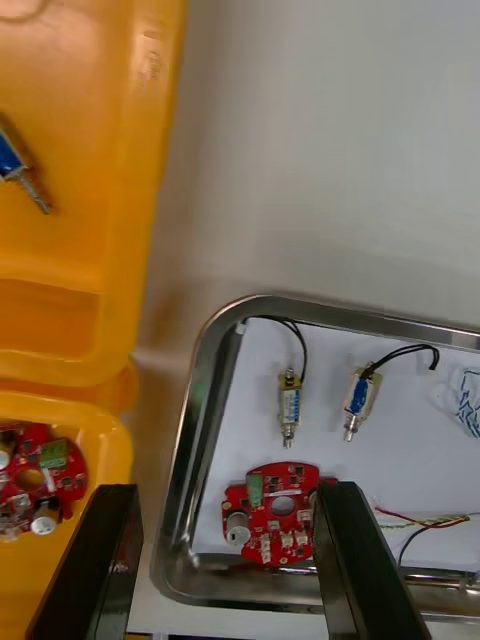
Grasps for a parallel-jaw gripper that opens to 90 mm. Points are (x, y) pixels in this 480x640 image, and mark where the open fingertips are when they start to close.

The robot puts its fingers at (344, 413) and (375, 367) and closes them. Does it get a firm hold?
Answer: No

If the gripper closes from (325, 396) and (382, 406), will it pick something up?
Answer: Yes

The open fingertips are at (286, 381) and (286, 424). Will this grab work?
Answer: No

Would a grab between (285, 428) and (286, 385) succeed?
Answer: No

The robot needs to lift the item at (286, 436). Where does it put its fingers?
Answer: [[258, 402], [312, 406]]

